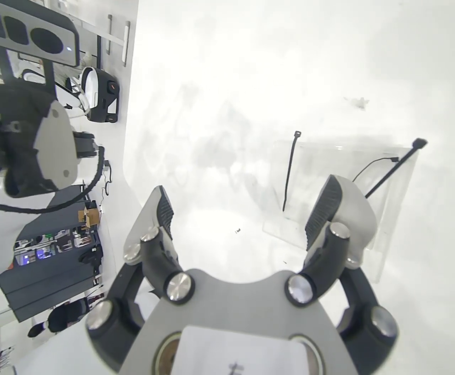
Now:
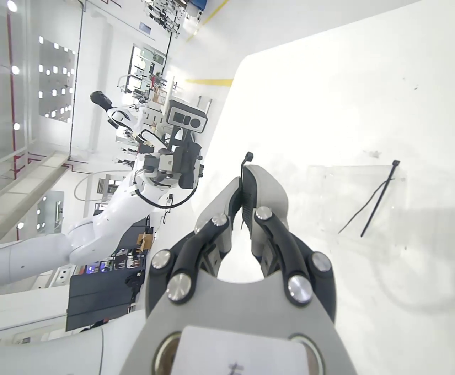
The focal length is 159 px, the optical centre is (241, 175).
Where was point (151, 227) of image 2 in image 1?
[93, 201]
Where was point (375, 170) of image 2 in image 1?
[358, 127]
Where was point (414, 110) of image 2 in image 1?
[424, 29]
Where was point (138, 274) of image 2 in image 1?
[93, 249]
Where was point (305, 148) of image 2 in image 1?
[264, 96]
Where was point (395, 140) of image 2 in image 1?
[390, 79]
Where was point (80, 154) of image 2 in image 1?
out of view
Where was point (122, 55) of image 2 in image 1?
out of view
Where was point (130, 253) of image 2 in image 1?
[75, 232]
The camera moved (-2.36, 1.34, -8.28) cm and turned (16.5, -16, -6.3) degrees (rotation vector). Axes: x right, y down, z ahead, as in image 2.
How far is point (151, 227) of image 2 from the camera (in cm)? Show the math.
Same point in image 1: (93, 201)
Lens distortion: small
Corrected for the turn = (93, 201) rotated by (-16.5, 16, 6.3) degrees = (150, 229)
Disparity in y = 229 - 227 = 2 px, too small to triangulate
Depth by eye ≈ 521.7 cm
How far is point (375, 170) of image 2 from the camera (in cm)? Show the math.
Same point in image 1: (358, 127)
Lens distortion: small
Corrected for the turn = (358, 127) rotated by (-16.5, 16, 6.3) degrees = (443, 186)
Disparity in x = 443 - 375 = 68 px
Pixels from centre = 443 - 241 = 202 px
Depth = (focal length · move right - pixels from centre · move ahead) / disparity = (159 · (-2.36) - 202 · (-8.28)) / 68 = (-375.24 - (-1672.56)) / 68 = 1297.32 / 68 = 19.1 cm
